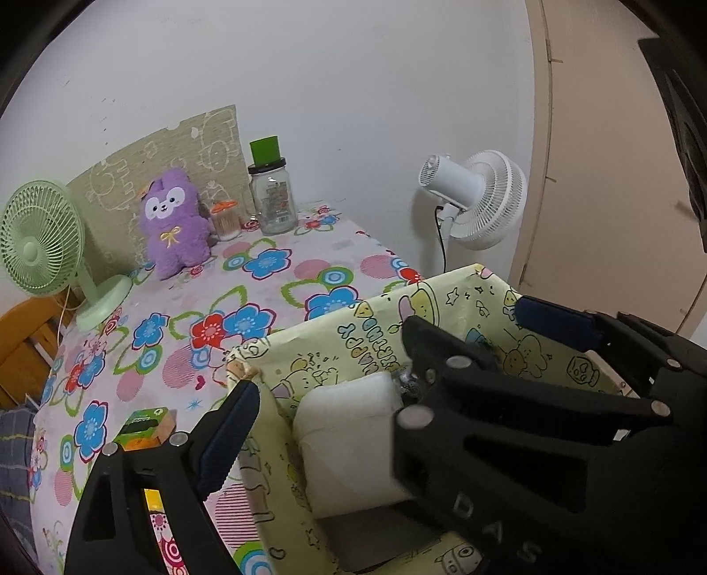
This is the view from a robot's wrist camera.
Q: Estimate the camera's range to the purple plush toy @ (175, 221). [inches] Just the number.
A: 15.8
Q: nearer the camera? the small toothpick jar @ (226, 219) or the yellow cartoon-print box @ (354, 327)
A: yellow cartoon-print box
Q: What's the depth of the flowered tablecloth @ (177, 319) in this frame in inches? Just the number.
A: 13.1
